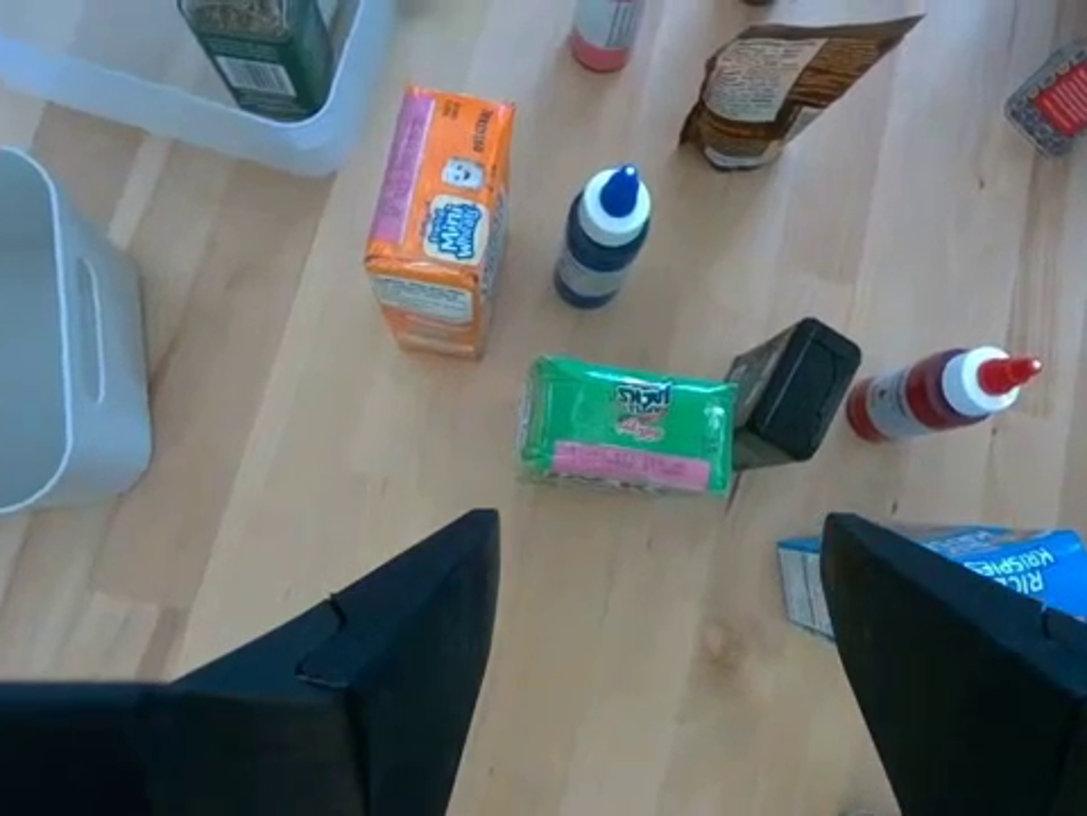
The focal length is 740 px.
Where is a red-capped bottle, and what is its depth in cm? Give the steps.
Position in the image: (959, 386)
Edges: (936, 355), (952, 426)
Size in pixels = √((952 − 936)² + (426 − 355)²) = 73 px
Physical size ≈ 3.2 cm
Depth = focal length × physical size ÷ size in pixels = 740 × 3.2 ÷ 73 = 32.4 cm
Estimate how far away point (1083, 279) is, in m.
0.43
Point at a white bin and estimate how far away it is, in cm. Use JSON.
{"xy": [3, 359], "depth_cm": 33.6}
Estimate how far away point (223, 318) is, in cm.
35.6
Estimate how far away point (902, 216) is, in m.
0.41
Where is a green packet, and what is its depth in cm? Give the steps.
Position in the image: (621, 429)
Edges: (522, 414), (729, 437)
Size in pixels = √((729 − 522)² + (437 − 414)²) = 208 px
Physical size ≈ 7.2 cm
Depth = focal length × physical size ÷ size in pixels = 740 × 7.2 ÷ 208 = 25.6 cm
